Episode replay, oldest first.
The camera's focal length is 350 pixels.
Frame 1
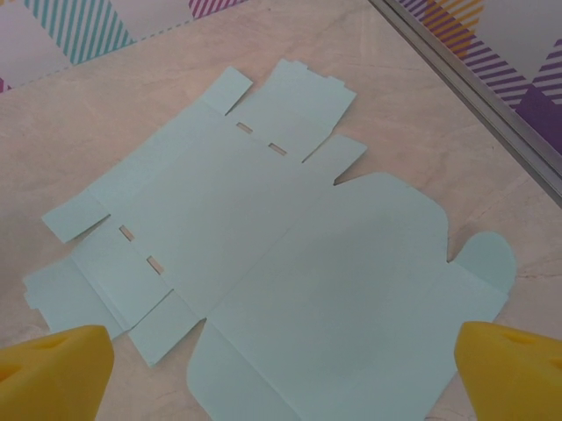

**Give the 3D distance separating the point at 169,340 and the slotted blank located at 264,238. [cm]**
The straight-line distance between the point at 169,340 and the slotted blank located at 264,238 is 10.3 cm.

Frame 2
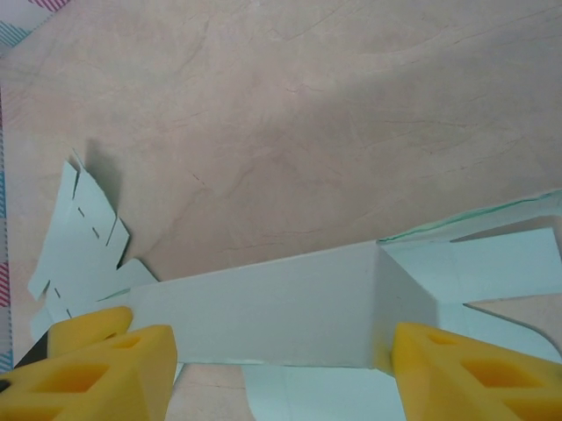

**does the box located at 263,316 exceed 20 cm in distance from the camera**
No.

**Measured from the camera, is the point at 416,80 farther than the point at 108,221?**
No.

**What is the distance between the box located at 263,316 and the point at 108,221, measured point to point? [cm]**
The Euclidean distance from the box located at 263,316 to the point at 108,221 measures 35.9 cm.

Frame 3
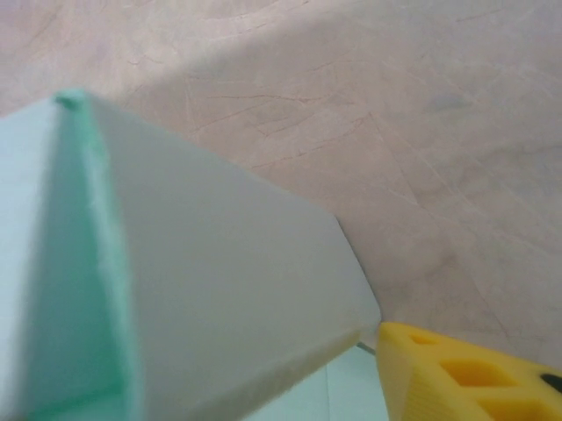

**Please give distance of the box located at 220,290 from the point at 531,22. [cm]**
The distance separating the box located at 220,290 and the point at 531,22 is roughly 13.0 cm.

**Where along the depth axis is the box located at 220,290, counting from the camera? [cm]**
From the viewpoint of this photo, the box located at 220,290 is 5.8 cm away.

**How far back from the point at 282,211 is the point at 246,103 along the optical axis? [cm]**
The point at 246,103 is more remote from the camera than the point at 282,211 by 6.6 cm.

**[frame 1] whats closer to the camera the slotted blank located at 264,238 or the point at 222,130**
Of the slotted blank located at 264,238 and the point at 222,130, the camera is closer to the slotted blank located at 264,238.

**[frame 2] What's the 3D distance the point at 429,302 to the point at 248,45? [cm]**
The estimated distance from the point at 248,45 to the point at 429,302 is 24.2 cm.

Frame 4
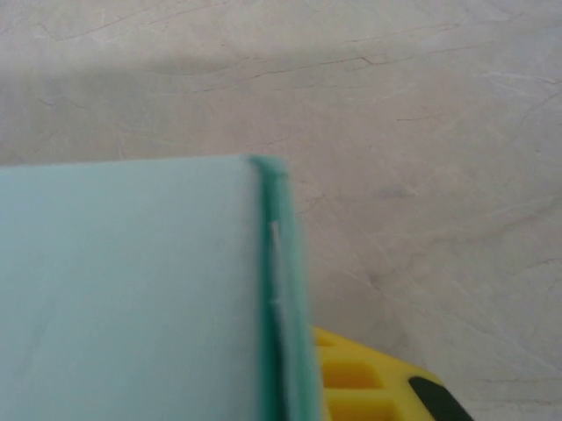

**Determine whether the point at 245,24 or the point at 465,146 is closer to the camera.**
Of the point at 245,24 and the point at 465,146, the shallower in depth is the point at 465,146.

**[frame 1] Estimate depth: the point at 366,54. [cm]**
The distance from the camera to the point at 366,54 is 35.7 cm.

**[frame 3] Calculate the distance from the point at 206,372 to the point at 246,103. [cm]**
In the real scene, the point at 206,372 and the point at 246,103 are separated by 13.3 cm, point to point.

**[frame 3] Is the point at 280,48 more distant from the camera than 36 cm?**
No.

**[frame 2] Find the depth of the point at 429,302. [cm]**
The depth of the point at 429,302 is 12.8 cm.

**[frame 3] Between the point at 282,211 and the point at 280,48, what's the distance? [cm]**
In the real scene, the point at 282,211 and the point at 280,48 are separated by 9.7 cm, point to point.

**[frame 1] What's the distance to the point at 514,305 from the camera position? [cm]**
The camera depth at the point at 514,305 is 22.0 cm.

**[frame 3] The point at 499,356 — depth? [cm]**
From where the picture was taken, the point at 499,356 is about 7.0 cm away.

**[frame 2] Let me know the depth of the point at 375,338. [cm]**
The z-distance from the camera to the point at 375,338 is 9.0 cm.

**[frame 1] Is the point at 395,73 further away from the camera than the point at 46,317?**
Yes.

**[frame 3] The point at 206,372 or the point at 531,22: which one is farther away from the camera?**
Of the point at 206,372 and the point at 531,22, the one sitting further away is the point at 531,22.

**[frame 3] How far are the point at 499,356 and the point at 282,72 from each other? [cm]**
The direct distance between the point at 499,356 and the point at 282,72 works out to 13.1 cm.

